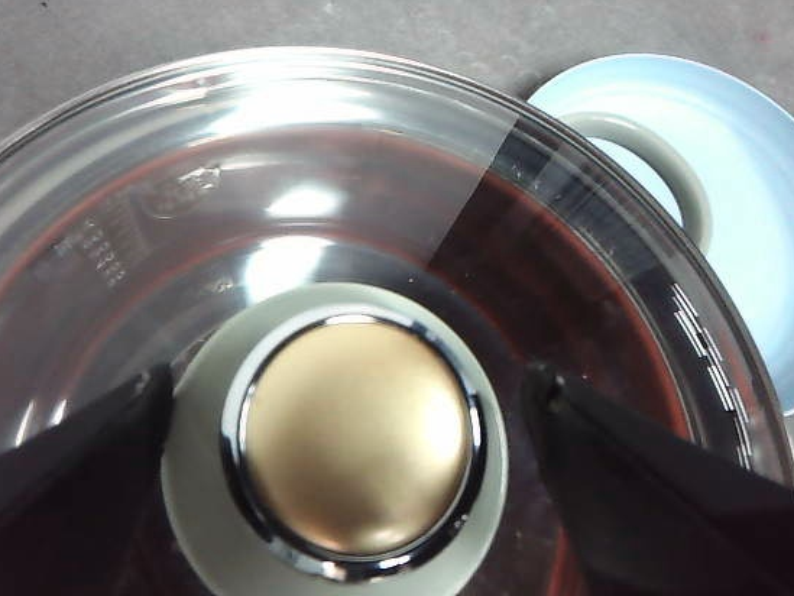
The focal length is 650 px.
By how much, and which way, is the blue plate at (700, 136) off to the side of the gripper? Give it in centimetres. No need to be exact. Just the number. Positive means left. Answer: -20
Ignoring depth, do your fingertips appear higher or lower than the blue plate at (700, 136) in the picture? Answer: lower
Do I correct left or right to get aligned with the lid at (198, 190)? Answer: left
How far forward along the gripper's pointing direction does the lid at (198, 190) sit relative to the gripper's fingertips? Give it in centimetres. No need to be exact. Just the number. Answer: 9
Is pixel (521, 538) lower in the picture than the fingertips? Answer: yes
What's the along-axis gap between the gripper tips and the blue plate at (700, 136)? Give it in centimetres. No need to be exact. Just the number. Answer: 27
